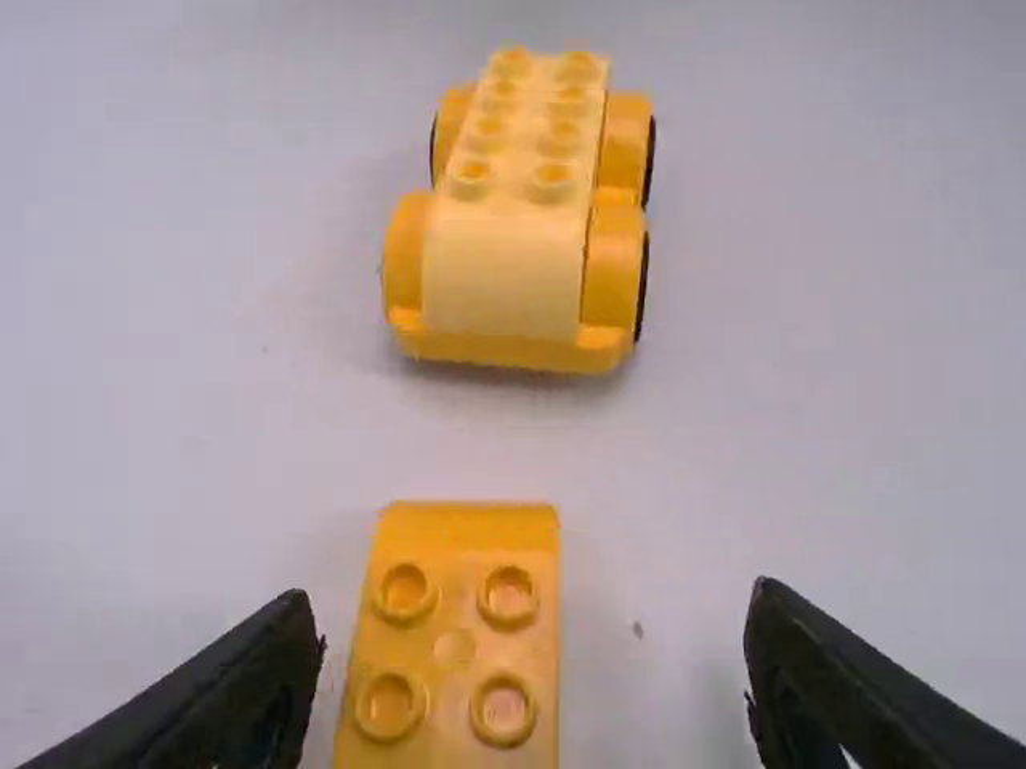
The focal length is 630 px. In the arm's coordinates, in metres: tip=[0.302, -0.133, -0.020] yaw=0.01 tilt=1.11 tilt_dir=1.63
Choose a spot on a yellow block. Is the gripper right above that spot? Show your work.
Yellow block: pixel (454, 657)
Going straight down, the gripper lands at: (530, 617)
Offset right in the image ≈ -0.011 m
Offset up in the image ≈ -0.006 m
Image right, in the arm's axes = (cos(yaw), sin(yaw)) = (cos(0.01), sin(0.01)) = (1.000, 0.010)
Image up, in the arm's axes = (-sin(yaw), cos(yaw)) = (-0.010, 1.000)
Move = offset right · image right + offset up · image up = -0.011 · (1.000, 0.010) + (-0.006) · (-0.010, 1.000) = (-0.011, -0.006) m
New position = tip + move = (0.302, -0.133) + (-0.011, -0.006) = (0.291, -0.139) m
Distance to move = √((-0.011)² + (-0.006)²) = 0.013 m
Lined up (within 0.02 m)? 0.013 < 0.02, so yes
